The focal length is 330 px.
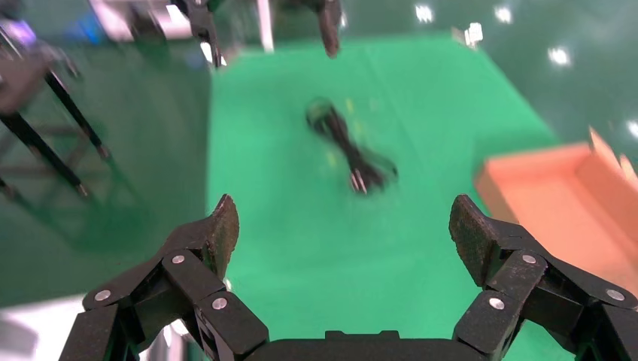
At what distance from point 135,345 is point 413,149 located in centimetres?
48.3

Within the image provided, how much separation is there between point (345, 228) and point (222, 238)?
1.039 feet

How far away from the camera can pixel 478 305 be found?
78 mm

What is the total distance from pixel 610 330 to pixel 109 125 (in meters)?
1.677

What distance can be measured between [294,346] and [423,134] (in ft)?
1.702

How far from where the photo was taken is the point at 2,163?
122.6 centimetres

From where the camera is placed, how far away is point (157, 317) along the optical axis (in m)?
0.094

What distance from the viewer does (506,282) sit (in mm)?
86

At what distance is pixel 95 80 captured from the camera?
155.7cm

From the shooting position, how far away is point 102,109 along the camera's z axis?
145.8 centimetres

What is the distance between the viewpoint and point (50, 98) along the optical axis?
143.1 centimetres

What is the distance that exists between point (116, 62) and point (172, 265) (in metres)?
1.955

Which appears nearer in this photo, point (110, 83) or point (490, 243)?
point (490, 243)

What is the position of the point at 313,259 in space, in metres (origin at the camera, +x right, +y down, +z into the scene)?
(-0.010, 0.093, 0.402)

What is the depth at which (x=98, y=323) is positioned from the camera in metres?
0.075

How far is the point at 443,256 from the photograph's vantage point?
1.364ft

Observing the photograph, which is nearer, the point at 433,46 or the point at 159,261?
the point at 159,261

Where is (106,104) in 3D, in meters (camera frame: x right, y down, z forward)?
(-0.974, -0.363, 1.476)

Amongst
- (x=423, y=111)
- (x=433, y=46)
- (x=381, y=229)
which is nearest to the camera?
(x=381, y=229)

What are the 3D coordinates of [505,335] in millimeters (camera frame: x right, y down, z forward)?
(41, 33, 72)

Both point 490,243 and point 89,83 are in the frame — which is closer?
point 490,243

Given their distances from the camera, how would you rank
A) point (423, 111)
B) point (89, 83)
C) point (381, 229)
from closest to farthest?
point (381, 229) < point (423, 111) < point (89, 83)

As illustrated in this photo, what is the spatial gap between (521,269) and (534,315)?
17 millimetres
